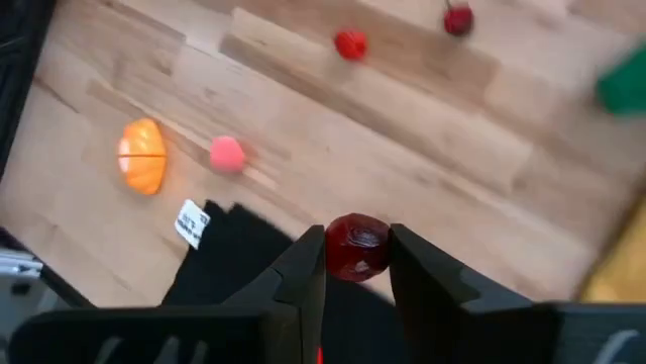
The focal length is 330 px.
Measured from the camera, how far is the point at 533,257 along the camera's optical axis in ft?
0.782

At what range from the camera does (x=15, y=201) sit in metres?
0.397

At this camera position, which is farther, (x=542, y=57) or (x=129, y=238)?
(x=129, y=238)

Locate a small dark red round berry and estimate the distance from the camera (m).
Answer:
(355, 248), 0.097 m

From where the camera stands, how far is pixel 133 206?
1.128ft

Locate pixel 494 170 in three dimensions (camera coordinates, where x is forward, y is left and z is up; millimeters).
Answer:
(243, -122, 10)

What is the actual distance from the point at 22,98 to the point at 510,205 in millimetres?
523

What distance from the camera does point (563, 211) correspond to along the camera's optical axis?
0.759ft

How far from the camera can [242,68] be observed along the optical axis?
29.9cm

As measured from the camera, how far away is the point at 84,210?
1.199ft

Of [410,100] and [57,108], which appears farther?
[57,108]

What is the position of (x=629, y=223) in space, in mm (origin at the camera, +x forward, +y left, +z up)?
(219, -202, -27)

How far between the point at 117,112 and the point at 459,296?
38.9 centimetres

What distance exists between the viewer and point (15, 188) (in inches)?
15.58

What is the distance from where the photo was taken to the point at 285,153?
291mm

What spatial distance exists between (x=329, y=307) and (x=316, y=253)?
0.214m

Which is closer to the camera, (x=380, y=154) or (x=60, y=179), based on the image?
(x=380, y=154)

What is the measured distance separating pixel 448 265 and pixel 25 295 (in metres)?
2.188
